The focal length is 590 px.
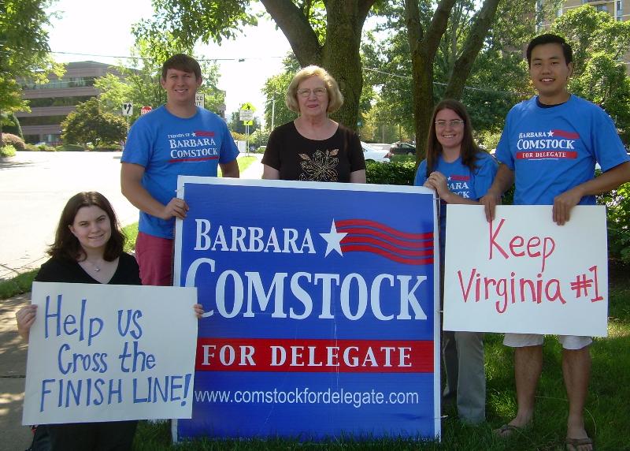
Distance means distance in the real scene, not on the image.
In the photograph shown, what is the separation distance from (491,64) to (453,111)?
36.1 metres

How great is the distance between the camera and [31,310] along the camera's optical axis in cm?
245

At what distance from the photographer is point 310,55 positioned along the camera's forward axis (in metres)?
6.19

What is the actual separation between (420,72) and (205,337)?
218 inches

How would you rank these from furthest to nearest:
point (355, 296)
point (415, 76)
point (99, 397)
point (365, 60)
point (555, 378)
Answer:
point (365, 60), point (415, 76), point (555, 378), point (355, 296), point (99, 397)

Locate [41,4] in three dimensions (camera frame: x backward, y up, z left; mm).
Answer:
(-7203, 2703, 3349)

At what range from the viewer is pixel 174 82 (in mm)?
3299

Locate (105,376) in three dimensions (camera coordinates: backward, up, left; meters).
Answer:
(-2.59, -0.66, 0.92)

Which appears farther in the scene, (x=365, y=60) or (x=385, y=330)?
(x=365, y=60)

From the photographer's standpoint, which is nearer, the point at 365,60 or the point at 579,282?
the point at 579,282

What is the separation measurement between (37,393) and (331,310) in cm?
139

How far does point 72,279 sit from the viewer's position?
8.73 ft

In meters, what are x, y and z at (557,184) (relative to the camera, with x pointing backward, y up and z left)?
(-2.89, 0.20, -1.19)

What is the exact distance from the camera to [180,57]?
332cm

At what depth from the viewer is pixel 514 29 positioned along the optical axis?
36875 millimetres

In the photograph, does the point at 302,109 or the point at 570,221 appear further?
the point at 302,109

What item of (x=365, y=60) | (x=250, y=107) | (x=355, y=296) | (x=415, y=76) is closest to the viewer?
(x=355, y=296)

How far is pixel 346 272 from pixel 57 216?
10572 mm

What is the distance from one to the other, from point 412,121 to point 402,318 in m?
36.2

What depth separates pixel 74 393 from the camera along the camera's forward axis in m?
2.53

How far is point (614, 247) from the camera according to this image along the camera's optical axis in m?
6.71

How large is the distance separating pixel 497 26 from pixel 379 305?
35911mm

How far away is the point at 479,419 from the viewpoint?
10.5 ft
